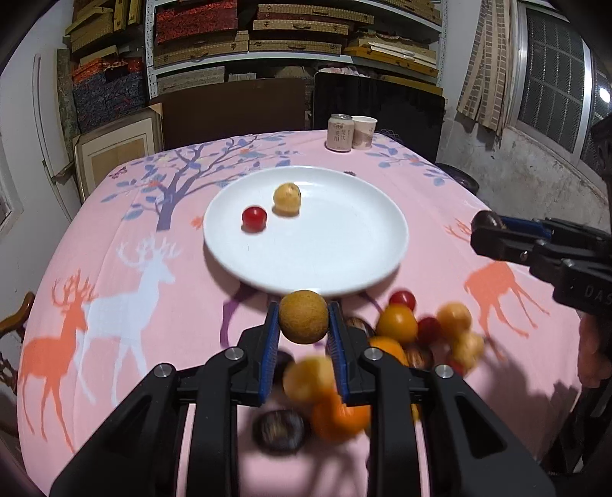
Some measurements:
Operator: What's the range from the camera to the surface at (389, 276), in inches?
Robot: From where the picture was taken, the surface at (389, 276) is about 10.3 inches away.
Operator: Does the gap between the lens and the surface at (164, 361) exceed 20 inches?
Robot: no
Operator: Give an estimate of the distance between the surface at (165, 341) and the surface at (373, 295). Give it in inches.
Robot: The 3D distance between the surface at (165, 341) and the surface at (373, 295) comes to 8.6 inches.
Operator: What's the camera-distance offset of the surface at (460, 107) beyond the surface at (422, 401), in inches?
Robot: From the viewpoint, the surface at (460, 107) is farther than the surface at (422, 401) by approximately 41.1 inches.
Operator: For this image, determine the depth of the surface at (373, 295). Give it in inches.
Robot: Along the camera's viewing axis, the surface at (373, 295) is 9.5 inches out.
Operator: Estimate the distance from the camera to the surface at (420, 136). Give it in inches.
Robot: Relative to the camera, the surface at (420, 136) sits at a depth of 54.1 inches.
